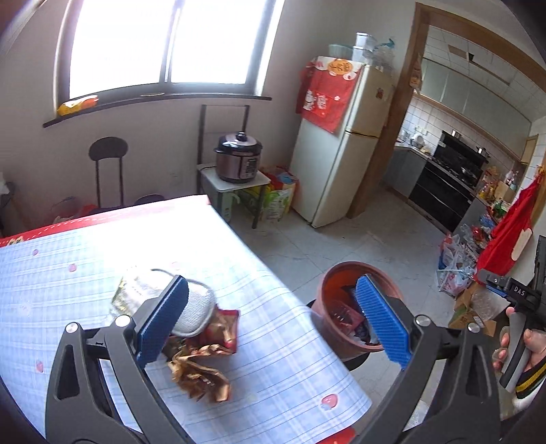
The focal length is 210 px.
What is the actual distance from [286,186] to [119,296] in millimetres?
1486

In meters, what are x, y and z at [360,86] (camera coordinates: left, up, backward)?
(-0.552, 0.845, -1.069)

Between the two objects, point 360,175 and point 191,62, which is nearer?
point 191,62

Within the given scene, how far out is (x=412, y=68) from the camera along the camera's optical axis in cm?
111.6

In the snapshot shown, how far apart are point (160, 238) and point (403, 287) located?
1.72 metres

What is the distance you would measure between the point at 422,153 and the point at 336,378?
319.4cm

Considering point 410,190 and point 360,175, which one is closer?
point 360,175

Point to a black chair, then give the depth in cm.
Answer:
[107, 170], 94.8 cm

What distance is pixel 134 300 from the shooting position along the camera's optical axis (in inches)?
9.71

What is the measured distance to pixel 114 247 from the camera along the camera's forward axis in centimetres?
37.4

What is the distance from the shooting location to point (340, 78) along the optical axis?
1.15m

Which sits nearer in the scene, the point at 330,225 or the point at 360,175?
the point at 360,175

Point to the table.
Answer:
(85,259)

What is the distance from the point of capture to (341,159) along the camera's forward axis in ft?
4.47

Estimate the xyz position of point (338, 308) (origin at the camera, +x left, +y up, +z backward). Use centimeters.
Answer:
(-16.3, -22.7, -48.4)

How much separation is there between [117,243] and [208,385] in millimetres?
373

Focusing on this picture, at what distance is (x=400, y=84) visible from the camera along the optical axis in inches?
48.42

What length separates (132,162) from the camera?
106.6cm

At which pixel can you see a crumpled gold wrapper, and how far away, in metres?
(201, 374), 0.194 metres

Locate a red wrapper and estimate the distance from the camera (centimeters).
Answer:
[224,328], 26.0 centimeters

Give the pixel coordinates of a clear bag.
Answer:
(136, 287)

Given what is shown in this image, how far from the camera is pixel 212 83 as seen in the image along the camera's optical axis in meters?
1.21
